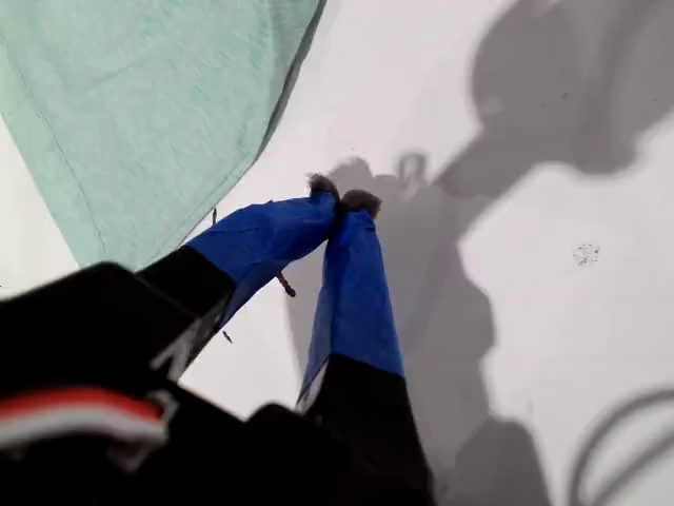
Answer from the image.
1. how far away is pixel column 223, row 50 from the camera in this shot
It's 22.5 centimetres away.
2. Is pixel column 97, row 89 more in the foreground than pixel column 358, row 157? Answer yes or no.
no
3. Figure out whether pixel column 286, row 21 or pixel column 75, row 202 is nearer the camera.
That would be pixel column 286, row 21.
